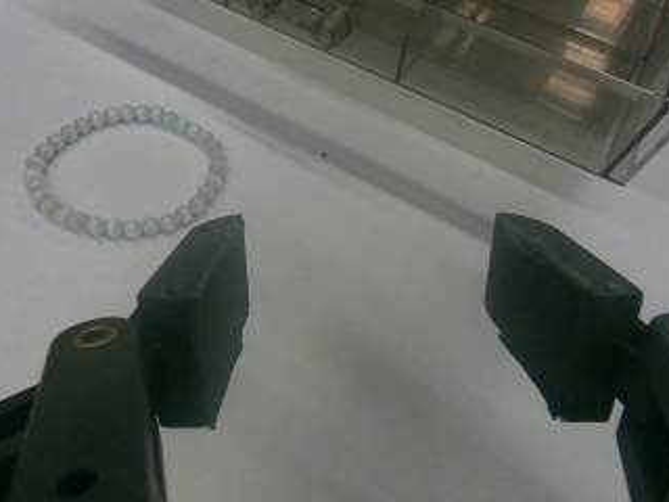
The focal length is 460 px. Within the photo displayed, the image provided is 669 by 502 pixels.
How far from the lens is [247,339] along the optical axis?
0.135 metres

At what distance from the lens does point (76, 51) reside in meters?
0.195

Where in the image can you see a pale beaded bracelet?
[124, 170]

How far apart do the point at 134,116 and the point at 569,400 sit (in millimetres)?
172

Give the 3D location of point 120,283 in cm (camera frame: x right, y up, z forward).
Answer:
(-6.6, -1.0, 14.0)

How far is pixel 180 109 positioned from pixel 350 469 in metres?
0.147

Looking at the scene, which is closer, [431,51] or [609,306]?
[609,306]

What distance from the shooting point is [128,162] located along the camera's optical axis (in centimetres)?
16.6

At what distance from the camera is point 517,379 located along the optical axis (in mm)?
137

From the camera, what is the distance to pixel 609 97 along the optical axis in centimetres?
12.6

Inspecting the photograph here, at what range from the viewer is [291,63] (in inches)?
8.09

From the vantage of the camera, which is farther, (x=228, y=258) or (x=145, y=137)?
(x=145, y=137)

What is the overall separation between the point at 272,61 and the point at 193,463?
0.166 m

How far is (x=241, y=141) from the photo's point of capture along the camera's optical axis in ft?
0.580

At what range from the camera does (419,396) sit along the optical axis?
5.17 inches

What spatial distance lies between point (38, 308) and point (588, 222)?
0.628 feet

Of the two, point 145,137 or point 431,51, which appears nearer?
point 431,51

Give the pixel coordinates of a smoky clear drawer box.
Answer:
(479, 63)

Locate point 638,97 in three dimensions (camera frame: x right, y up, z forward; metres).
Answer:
(0.082, 0.041, 0.121)
